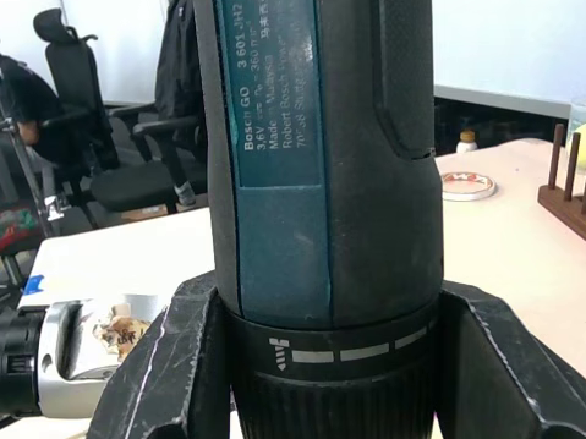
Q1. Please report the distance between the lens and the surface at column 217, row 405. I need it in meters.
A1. Roughly 0.070 meters from the viewpoint.

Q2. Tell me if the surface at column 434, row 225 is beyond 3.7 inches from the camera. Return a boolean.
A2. False

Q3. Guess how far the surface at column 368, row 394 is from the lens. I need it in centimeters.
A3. The surface at column 368, row 394 sits about 7.3 centimeters away.

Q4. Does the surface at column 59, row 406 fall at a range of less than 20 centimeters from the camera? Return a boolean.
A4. False

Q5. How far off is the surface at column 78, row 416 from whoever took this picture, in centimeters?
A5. 25.3 centimeters, roughly.

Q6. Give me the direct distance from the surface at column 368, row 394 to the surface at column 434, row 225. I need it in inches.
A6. My estimate is 1.1 inches.

